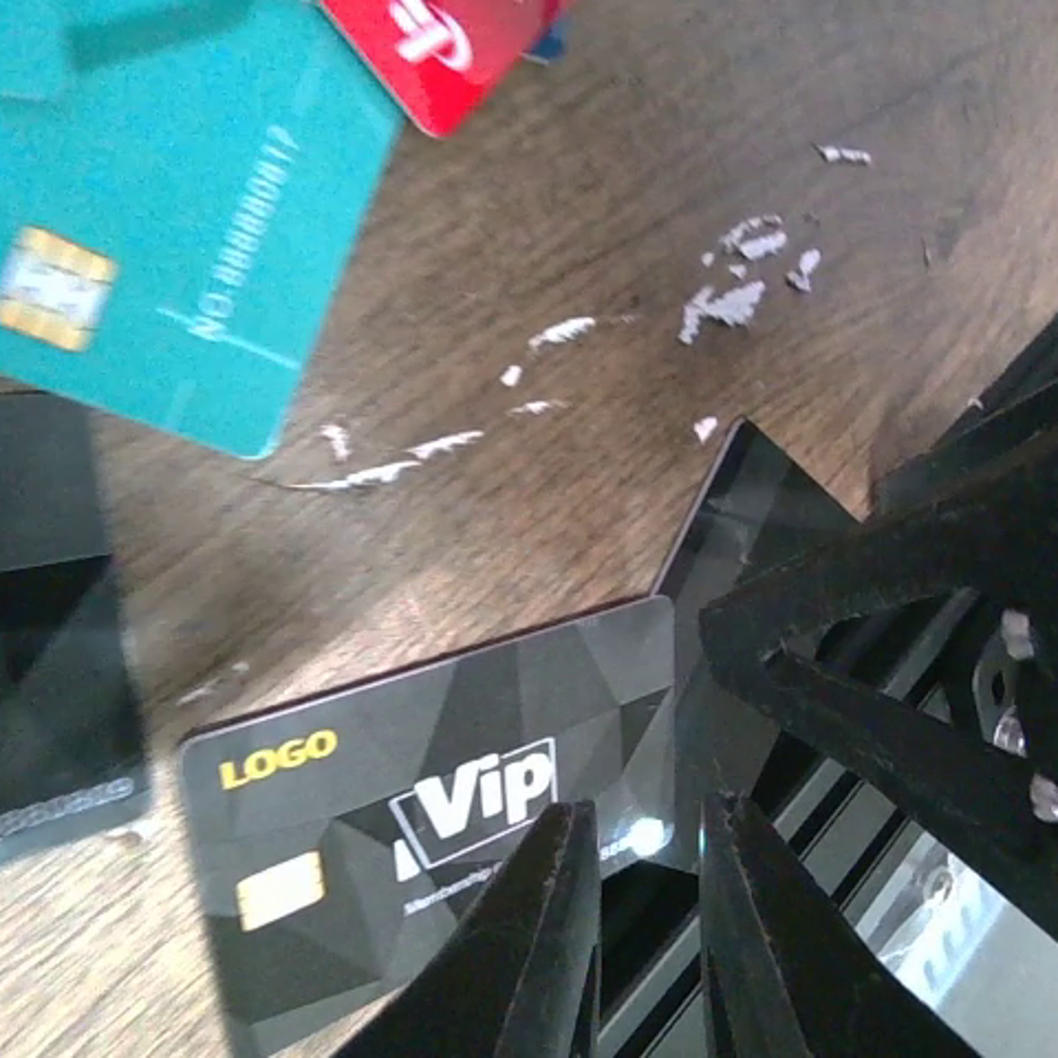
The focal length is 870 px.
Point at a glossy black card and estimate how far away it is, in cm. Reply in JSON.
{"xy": [355, 814], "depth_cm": 13.0}
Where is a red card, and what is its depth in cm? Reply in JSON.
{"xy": [439, 54], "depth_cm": 11.0}
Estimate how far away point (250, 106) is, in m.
0.100
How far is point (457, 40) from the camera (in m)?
0.112
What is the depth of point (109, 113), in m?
0.092
